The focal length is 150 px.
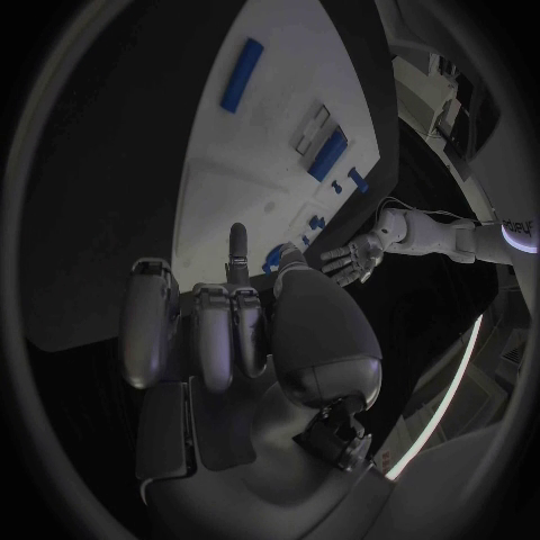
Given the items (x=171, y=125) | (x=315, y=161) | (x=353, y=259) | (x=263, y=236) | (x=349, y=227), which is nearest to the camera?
(x=171, y=125)

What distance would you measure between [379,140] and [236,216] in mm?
334

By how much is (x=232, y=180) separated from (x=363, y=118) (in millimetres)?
231

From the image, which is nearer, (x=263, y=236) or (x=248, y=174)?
(x=248, y=174)

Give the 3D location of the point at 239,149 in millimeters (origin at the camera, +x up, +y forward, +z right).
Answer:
(101, 138, -29)

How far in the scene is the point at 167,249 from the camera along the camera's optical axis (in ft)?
0.599

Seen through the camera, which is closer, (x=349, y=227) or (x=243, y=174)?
(x=243, y=174)

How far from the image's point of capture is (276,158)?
170 mm

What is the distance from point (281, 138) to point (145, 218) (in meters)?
0.172

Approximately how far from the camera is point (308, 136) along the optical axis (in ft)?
0.499

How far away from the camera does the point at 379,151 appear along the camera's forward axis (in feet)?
0.853

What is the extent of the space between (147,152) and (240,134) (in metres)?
0.088

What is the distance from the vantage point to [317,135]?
0.154 metres

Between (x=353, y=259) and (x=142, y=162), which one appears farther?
(x=353, y=259)

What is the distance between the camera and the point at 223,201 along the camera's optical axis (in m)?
0.162

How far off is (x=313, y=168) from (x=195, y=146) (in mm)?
149

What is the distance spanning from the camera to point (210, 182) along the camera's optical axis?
13.7 centimetres

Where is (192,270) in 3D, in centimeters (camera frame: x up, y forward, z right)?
(-0.2, 24.3, -12.7)

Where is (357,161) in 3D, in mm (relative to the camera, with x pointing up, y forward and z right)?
(173, 242, 181)

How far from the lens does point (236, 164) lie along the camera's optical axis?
15.1 cm

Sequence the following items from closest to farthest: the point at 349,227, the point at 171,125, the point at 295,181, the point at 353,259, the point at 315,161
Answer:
the point at 171,125 < the point at 315,161 < the point at 295,181 < the point at 353,259 < the point at 349,227

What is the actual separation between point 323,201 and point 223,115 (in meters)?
0.251

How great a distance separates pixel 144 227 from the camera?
140 mm
